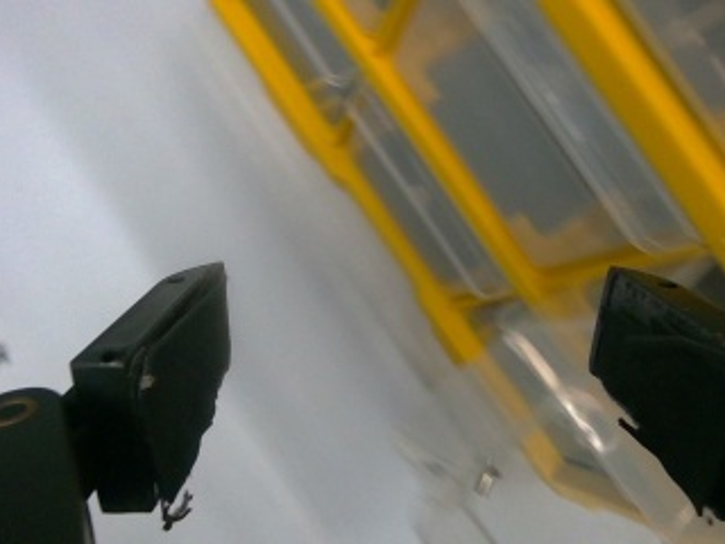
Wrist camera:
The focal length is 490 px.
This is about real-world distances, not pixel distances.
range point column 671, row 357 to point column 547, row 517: 0.29 m
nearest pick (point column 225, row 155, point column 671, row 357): point column 671, row 357
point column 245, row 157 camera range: 0.31 m
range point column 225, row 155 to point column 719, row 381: 0.29 m
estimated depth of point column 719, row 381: 0.07 m
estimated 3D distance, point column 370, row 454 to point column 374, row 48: 0.23 m
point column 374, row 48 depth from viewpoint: 0.21 m
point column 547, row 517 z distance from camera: 0.32 m
